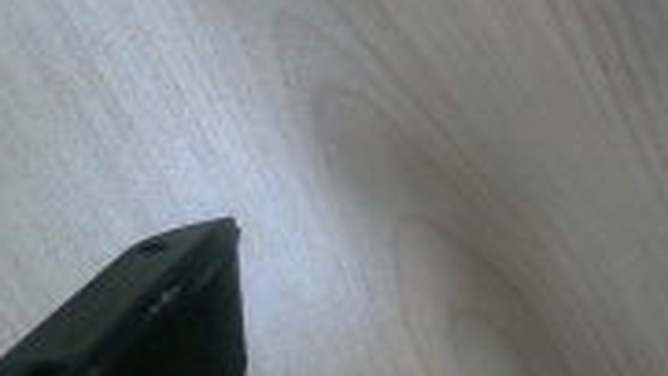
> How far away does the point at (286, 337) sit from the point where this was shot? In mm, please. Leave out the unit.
164
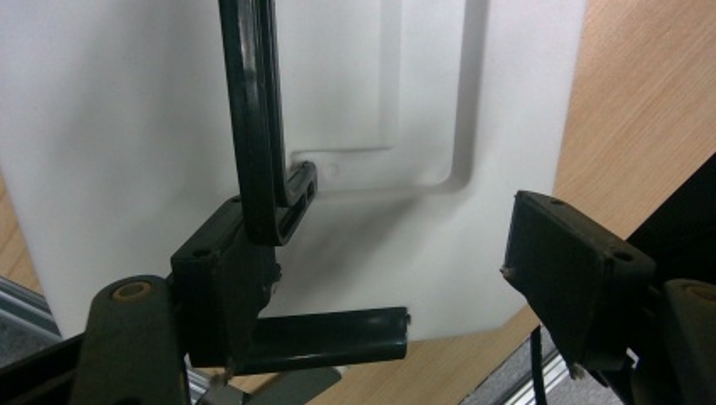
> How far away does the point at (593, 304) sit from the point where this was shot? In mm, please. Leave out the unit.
70
